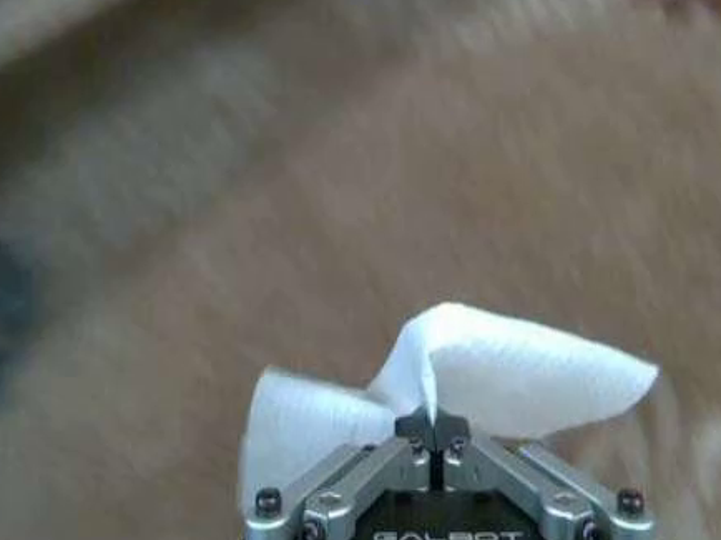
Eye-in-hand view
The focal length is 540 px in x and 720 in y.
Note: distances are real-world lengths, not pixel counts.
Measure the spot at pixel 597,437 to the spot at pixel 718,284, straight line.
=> 124 millimetres
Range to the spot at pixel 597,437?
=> 305 millimetres
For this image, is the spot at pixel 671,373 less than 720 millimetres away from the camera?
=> yes
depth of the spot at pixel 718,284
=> 339 millimetres
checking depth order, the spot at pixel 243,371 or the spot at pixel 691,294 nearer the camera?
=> the spot at pixel 691,294
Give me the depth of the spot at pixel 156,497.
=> 364 millimetres
